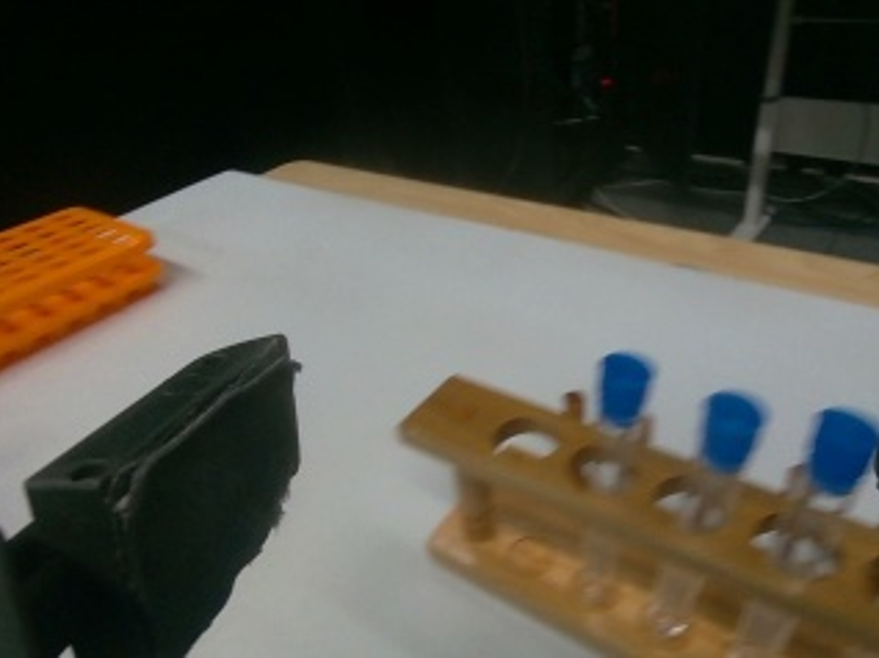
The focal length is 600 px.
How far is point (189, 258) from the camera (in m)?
0.53
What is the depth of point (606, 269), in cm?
46.8
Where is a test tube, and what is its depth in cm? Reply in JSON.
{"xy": [733, 416], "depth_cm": 15.9}
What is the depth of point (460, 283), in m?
0.47
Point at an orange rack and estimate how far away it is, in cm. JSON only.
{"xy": [40, 277], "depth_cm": 42.1}
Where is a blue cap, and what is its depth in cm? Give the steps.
Position in the image: (849, 435)
Edge pixels: (832, 493), (852, 413)
Apparent size = sqrt((852 - 832)^2 + (493 - 413)^2) = 82 px
Actual size: about 2.1 cm
Distance = focal length * actual size / apparent size = 600 * 2.1 / 82 = 15.4 cm
